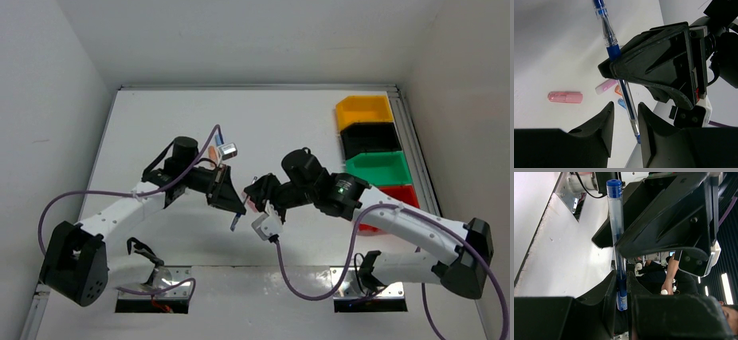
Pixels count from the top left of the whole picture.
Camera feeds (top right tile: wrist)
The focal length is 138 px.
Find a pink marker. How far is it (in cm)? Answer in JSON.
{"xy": [565, 97], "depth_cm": 33.0}
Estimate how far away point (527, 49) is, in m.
0.26
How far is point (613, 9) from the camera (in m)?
0.40
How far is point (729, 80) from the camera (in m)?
0.20
